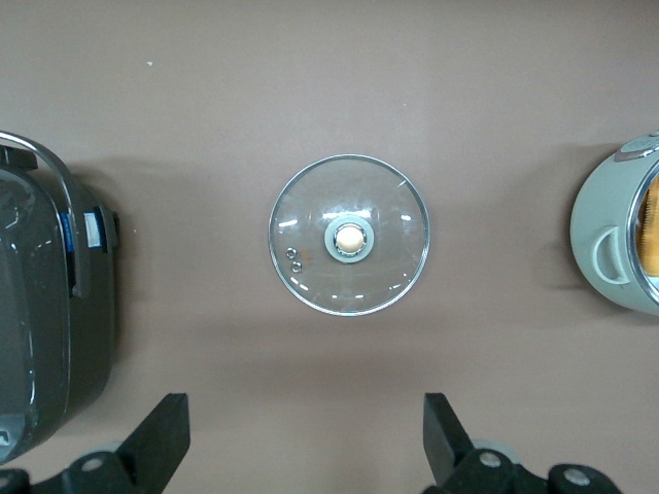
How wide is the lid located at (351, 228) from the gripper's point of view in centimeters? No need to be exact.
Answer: 24cm.
